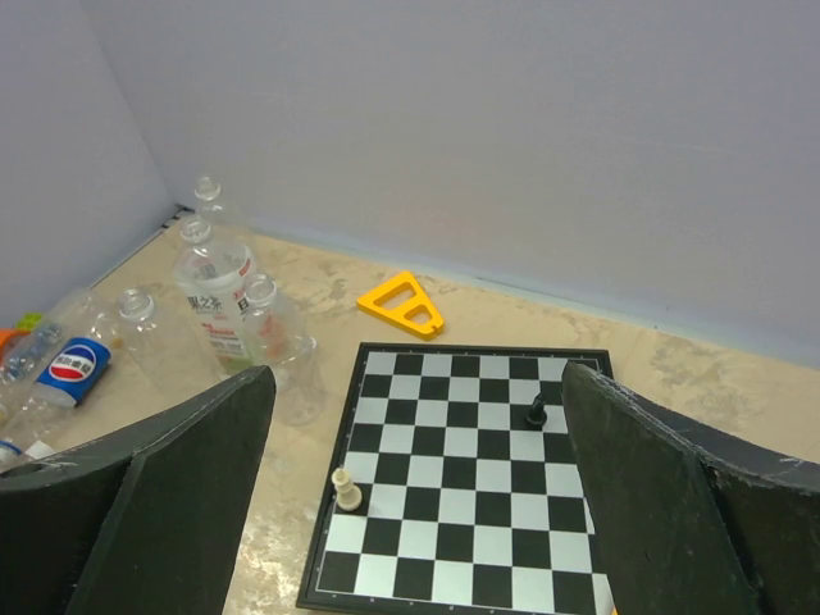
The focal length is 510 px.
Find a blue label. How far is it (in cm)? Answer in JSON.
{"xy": [83, 358], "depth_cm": 64.9}
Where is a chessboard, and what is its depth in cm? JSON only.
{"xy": [470, 524], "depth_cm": 48.9}
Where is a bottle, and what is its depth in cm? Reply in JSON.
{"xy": [212, 265], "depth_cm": 54.5}
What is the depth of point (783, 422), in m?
0.562
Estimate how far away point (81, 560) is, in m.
0.066
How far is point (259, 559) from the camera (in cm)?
50.1
